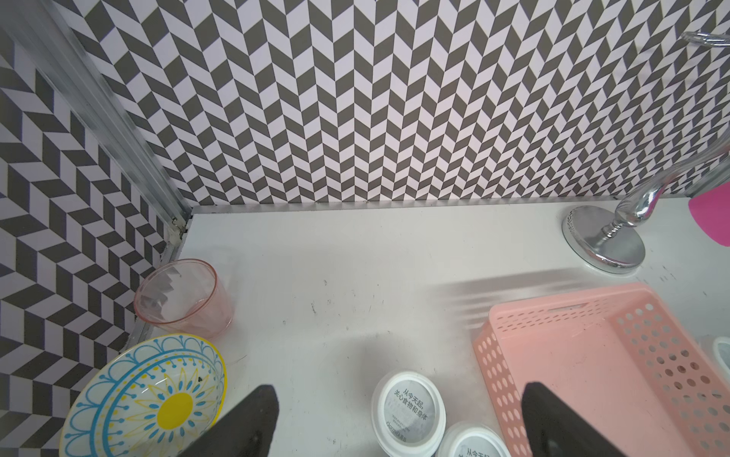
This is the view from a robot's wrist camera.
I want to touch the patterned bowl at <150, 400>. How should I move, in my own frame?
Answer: Expressed in the hand's own frame, the displacement to the patterned bowl is 242 millimetres to the left, 172 millimetres down and 105 millimetres forward.
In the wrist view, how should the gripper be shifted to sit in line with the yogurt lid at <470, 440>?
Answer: The planar move that aligns the end effector with the yogurt lid at <470, 440> is 81 millimetres to the right and 170 millimetres down.
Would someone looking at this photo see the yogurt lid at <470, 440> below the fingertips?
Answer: Yes.
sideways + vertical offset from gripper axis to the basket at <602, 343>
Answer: To center the basket at <602, 343> on the tool axis, the gripper moves 331 millimetres to the right and 214 millimetres down.
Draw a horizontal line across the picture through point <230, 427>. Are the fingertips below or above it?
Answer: The fingertips appear above point <230, 427> in the picture.
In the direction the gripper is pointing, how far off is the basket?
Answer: The fingertips would draw even with the basket after a forward move of 214 millimetres.
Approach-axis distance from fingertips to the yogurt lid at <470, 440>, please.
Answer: For the fingertips to be even with the yogurt lid at <470, 440>, the arm must advance 69 millimetres.
